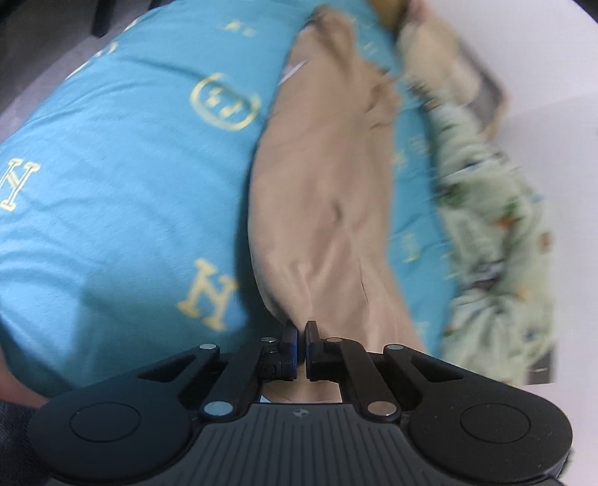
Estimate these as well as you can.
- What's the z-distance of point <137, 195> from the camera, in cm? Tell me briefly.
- From the viewpoint of this photo, point <137, 195> is 20.5 centimeters away.
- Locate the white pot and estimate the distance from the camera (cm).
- I don't see any white pot in this image.
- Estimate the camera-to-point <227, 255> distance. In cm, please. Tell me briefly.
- Point <227, 255> is at a depth of 25.3 centimeters.
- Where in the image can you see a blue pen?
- The camera can't see the blue pen from here.
